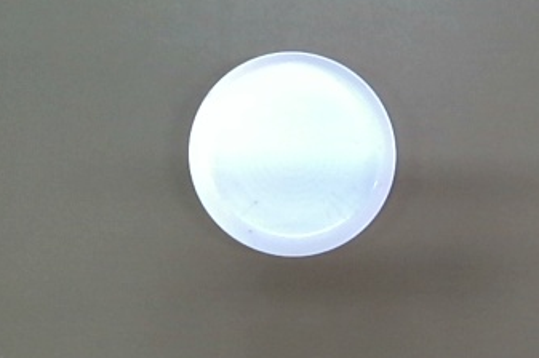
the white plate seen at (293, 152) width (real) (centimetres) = 18.5
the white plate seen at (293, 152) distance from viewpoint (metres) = 0.566
